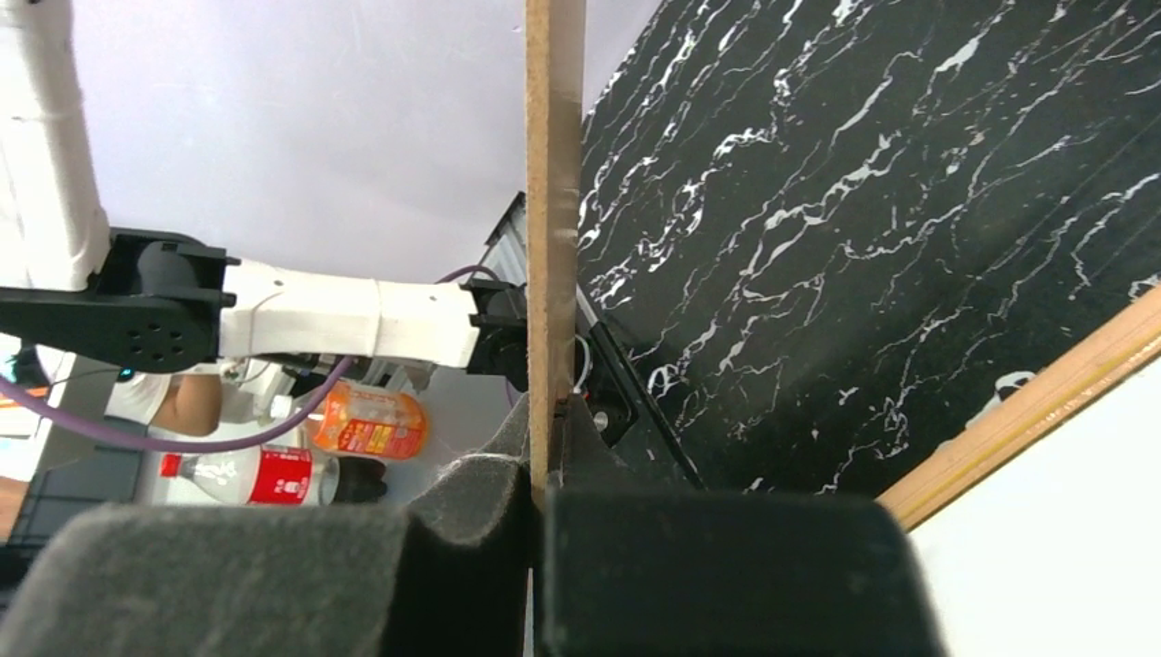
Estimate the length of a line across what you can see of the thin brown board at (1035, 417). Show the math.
True size ≈ 2.6 cm
Opposite edges: (1017, 392), (1047, 433)
Size in the image = √((1047 − 1017)² + (433 − 392)²) = 51 px
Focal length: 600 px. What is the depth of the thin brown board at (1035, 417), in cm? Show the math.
Depth = focal length × true size / size in the image = 600 × 2.6 / 51 = 30.6 cm
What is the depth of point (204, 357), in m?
0.419
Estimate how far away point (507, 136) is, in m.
0.755
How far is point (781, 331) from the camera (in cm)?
45.3
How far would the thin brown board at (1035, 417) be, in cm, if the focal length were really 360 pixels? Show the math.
Depth = focal length × true size / size in the image = 360 × 2.6 / 51 = 18.4 cm
